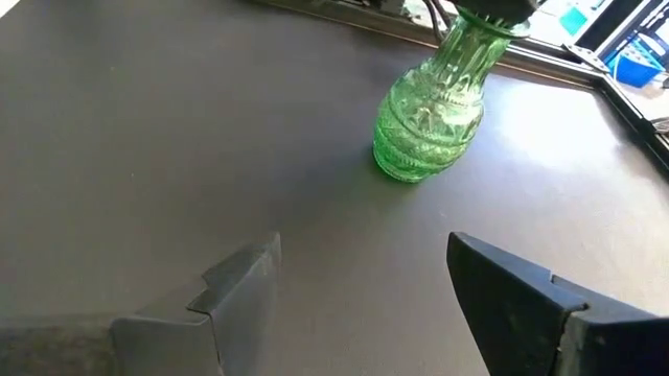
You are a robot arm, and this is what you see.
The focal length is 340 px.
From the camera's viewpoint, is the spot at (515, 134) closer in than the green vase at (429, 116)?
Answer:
No.
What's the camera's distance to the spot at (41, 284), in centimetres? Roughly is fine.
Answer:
16cm.
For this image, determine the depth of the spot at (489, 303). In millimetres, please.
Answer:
83mm.
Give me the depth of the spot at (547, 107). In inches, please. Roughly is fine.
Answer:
18in.
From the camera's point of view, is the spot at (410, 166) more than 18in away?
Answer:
No.
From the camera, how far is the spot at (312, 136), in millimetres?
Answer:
281mm.
